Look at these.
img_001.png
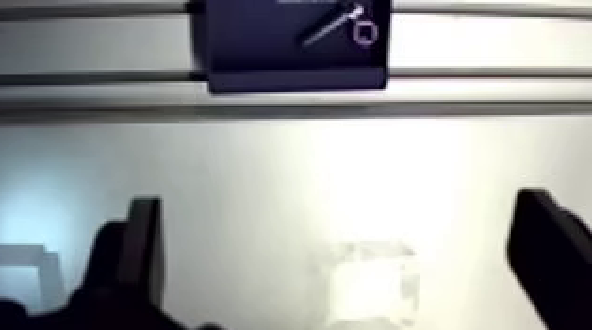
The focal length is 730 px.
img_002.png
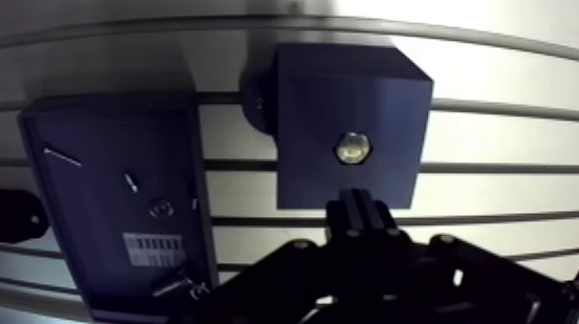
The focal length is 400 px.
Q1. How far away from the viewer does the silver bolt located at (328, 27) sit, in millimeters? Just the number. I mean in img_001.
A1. 494

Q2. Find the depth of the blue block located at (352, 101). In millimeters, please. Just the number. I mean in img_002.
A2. 184

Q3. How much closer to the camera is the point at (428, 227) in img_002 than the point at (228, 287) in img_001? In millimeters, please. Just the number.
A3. 269

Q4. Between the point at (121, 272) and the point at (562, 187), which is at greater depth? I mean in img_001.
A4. point at (562, 187)

